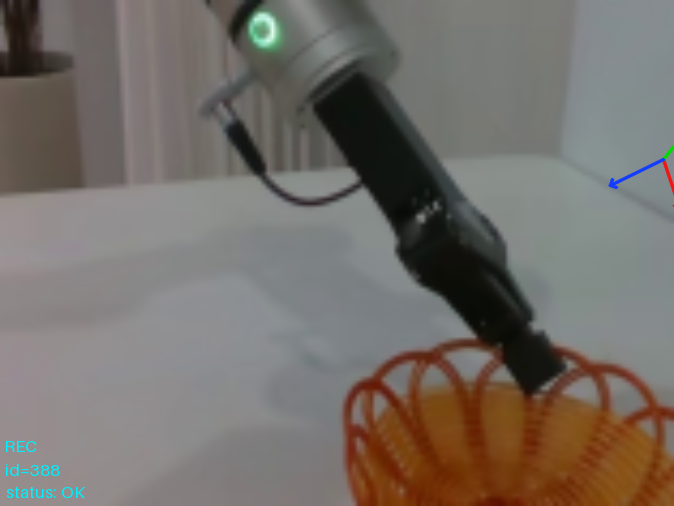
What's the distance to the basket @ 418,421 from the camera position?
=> I'd say 375 millimetres.
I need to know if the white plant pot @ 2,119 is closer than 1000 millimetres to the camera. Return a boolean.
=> false
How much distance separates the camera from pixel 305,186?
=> Maybe 748 millimetres.
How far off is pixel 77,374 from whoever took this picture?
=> Approximately 477 millimetres.
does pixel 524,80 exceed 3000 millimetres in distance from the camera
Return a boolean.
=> false
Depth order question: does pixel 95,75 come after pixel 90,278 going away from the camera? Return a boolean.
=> true
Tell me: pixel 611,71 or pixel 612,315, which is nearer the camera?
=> That's pixel 612,315.
